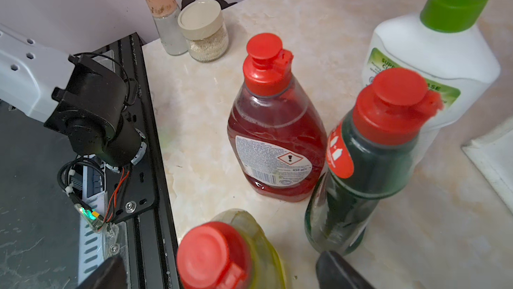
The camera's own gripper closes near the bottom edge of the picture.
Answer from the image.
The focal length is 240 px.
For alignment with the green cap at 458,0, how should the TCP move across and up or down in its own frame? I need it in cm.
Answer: 14.9cm right; 9.1cm up
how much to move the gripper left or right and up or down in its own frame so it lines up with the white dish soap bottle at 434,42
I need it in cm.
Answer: 15.1cm right; 6.6cm up
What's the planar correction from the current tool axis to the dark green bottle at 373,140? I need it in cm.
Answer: 7.5cm right; 3.2cm up
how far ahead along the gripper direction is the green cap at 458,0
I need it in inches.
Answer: 4.3in
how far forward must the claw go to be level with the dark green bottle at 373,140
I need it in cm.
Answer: 4.3cm
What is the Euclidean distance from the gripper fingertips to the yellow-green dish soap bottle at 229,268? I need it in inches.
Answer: 0.3in
